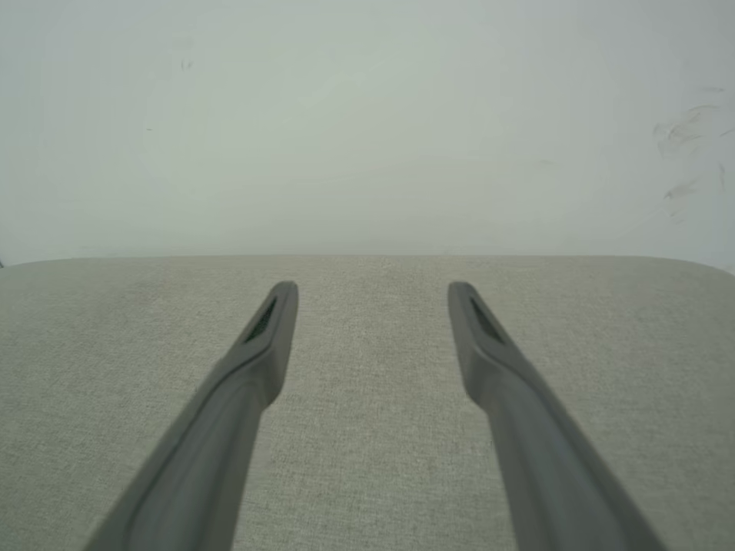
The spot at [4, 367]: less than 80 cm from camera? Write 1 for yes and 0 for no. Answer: 1
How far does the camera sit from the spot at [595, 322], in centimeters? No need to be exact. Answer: about 34 cm
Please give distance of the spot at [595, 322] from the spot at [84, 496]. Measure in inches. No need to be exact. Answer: about 17 in
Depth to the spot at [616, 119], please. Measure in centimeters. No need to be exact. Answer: about 52 cm
